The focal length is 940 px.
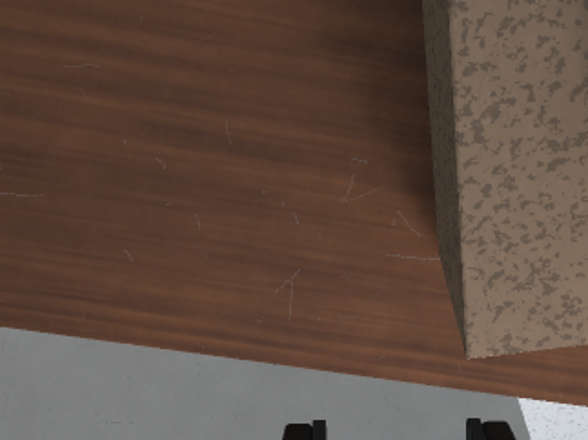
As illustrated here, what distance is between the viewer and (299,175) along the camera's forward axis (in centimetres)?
35.4

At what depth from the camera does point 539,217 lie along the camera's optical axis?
11.36 inches

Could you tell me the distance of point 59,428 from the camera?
79.1 centimetres

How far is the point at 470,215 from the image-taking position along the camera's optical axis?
11.33 inches

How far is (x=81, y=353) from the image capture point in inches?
34.38

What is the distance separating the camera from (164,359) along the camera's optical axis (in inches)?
35.01

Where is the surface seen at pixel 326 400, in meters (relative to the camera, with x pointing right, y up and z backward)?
(0.031, -0.170, -0.884)

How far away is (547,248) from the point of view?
29.5 centimetres

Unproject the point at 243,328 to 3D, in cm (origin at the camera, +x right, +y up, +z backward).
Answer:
(-2.1, -4.5, -39.2)

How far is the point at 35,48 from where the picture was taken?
0.326 meters

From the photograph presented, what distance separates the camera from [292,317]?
0.390 meters

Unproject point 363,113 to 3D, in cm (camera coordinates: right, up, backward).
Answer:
(2.5, 3.9, -34.1)
